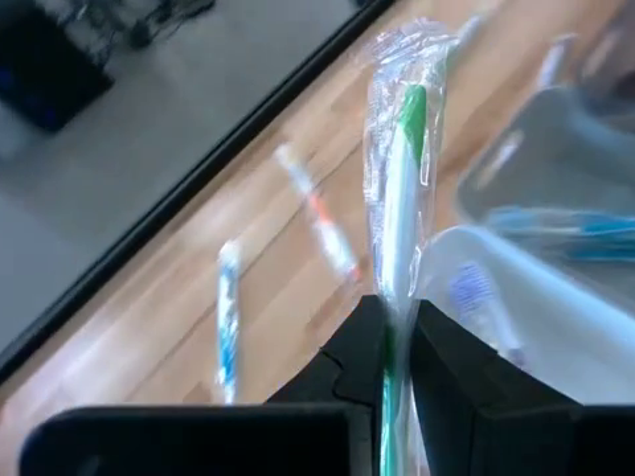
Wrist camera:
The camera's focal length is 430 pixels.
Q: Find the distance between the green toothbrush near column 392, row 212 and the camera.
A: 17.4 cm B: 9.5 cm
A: B
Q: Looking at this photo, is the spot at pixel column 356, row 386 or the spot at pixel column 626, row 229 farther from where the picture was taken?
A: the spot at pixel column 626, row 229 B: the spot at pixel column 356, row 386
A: A
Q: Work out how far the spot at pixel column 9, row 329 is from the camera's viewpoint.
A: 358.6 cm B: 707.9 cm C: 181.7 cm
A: C
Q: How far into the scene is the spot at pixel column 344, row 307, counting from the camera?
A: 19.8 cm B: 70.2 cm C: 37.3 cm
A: C
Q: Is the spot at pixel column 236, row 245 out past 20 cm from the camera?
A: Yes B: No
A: A
